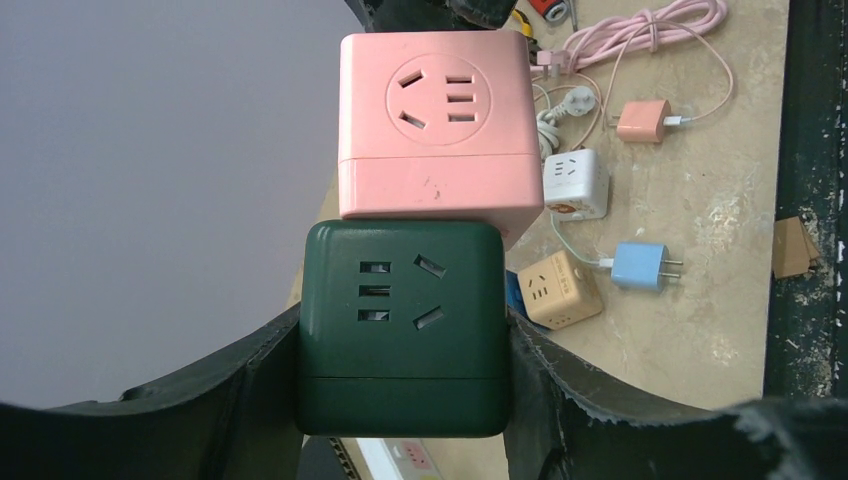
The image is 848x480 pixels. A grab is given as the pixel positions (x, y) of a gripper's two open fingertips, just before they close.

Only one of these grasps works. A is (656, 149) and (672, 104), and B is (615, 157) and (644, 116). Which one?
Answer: A

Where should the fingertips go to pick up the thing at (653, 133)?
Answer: [[633, 157], [654, 98]]

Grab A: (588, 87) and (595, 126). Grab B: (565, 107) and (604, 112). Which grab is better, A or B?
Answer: A

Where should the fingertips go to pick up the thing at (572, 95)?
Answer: [[578, 133], [592, 86]]

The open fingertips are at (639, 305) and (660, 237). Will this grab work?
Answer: Yes

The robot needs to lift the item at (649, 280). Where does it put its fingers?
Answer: [[643, 311], [650, 232]]

